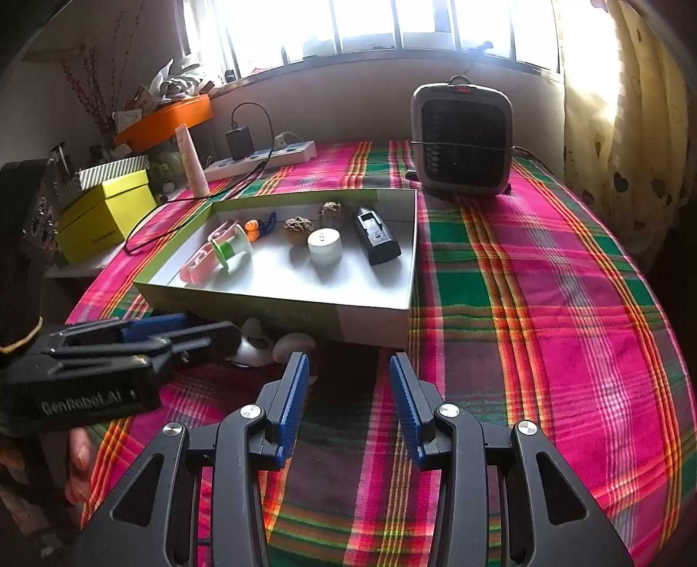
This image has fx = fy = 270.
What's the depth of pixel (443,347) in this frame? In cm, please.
Approx. 15.3 cm.
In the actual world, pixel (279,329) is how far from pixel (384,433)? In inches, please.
Approx. 3.6 in.
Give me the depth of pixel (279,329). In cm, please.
Approx. 17.0 cm.
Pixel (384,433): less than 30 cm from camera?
Yep.
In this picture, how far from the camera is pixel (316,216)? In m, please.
Approx. 0.272 m.
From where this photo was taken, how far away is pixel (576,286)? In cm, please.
Approx. 16.4 cm.
